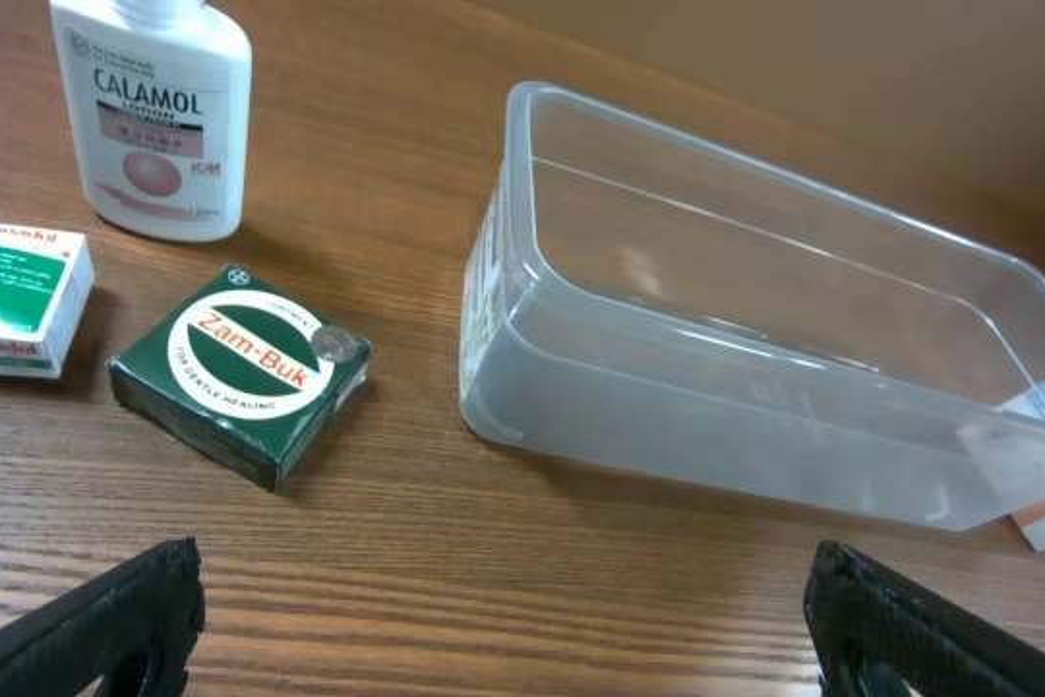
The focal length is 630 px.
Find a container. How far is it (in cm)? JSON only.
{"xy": [728, 390], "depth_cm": 22.8}
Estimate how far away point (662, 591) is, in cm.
25.3
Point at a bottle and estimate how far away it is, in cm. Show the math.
Pixel: (155, 55)
Edge pixels: (70, 121), (246, 121)
Size in the image = 246 − 70 = 176 px
Physical size ≈ 6.2 cm
Depth = focal length × physical size / size in the image = 630 × 6.2 / 176 = 22.2 cm
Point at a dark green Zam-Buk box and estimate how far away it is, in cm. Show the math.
Pixel: (242, 374)
Edge pixels: (162, 324), (325, 421)
Size in the image = √((325 − 162)² + (421 − 324)²) = 190 px
Physical size ≈ 6.5 cm
Depth = focal length × physical size / size in the image = 630 × 6.5 / 190 = 21.6 cm
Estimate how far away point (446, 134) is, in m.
0.40
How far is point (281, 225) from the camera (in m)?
0.30
